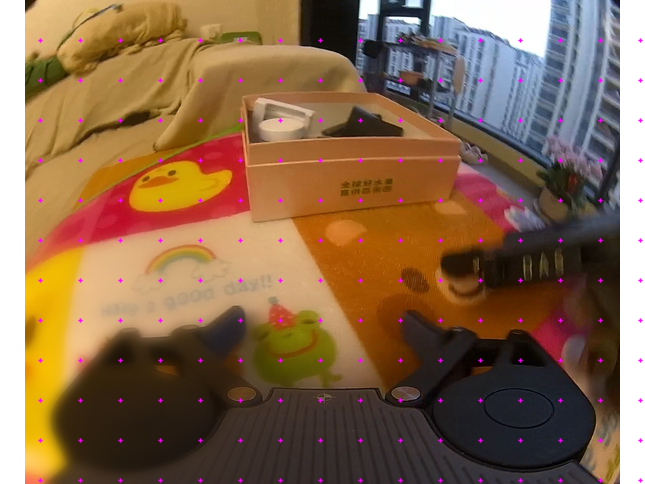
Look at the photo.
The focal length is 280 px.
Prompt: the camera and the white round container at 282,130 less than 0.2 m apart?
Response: no

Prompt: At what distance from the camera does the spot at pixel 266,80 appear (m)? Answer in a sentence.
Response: The spot at pixel 266,80 sits 0.374 m from the camera.

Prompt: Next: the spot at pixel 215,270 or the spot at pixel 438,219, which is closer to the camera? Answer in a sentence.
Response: Of the spot at pixel 438,219 and the spot at pixel 215,270, the one nearer the lens is the spot at pixel 215,270.

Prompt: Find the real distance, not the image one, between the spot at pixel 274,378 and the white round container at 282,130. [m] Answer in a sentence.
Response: The direct distance between the spot at pixel 274,378 and the white round container at 282,130 works out to 0.254 m.

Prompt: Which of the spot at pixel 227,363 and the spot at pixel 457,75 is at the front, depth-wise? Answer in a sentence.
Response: Comparing how far the spot at pixel 227,363 and the spot at pixel 457,75 are from the camera, the nearer is the spot at pixel 227,363.

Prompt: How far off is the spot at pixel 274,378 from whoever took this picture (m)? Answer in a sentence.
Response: Relative to the camera, the spot at pixel 274,378 sits at a depth of 0.134 m.

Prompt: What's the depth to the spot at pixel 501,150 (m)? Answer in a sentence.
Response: The spot at pixel 501,150 has a depth from the camera of 1.717 m.

